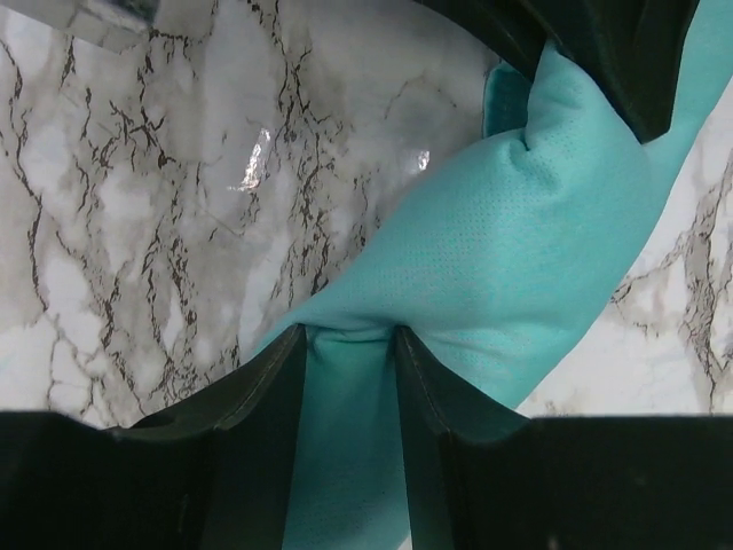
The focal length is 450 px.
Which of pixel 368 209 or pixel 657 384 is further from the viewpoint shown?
pixel 657 384

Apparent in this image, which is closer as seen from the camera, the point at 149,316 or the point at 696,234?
the point at 149,316

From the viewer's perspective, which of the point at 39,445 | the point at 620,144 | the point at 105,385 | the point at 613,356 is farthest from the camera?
the point at 613,356

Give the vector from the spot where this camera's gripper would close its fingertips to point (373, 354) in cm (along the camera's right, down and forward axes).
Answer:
(0.8, 0.5, -0.6)

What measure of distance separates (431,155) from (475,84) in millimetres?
33

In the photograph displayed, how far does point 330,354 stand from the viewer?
142mm

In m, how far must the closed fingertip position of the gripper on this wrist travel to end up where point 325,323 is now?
0.011

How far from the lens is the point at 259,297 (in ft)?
0.527

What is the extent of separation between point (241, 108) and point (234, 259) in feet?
0.172

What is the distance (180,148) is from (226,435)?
0.389 ft

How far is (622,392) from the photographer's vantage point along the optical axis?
0.196 m

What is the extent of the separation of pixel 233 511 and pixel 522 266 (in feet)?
0.311

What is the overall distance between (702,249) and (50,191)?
0.259m

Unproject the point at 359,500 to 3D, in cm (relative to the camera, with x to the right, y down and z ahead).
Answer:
(-0.3, 6.9, 14.0)

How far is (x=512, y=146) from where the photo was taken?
12.5 cm

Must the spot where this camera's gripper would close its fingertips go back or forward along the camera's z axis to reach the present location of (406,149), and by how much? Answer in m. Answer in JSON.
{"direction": "forward", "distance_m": 0.019}

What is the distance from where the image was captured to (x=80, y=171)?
0.146 meters

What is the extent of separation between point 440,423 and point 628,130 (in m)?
0.105

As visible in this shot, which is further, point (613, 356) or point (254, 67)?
point (613, 356)

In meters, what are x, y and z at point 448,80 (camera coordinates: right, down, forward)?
(0.030, -0.076, 0.169)

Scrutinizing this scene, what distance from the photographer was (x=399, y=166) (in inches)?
6.60

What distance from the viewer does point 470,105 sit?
0.172 meters

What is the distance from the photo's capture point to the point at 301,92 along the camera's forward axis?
0.520 feet

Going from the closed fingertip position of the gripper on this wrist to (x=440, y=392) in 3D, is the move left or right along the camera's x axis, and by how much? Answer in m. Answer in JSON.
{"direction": "right", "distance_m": 0.020}

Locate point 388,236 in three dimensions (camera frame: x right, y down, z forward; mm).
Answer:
(6, -13, 136)

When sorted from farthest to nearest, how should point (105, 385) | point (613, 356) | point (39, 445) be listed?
point (613, 356), point (105, 385), point (39, 445)

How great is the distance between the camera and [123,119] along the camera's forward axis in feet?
0.484
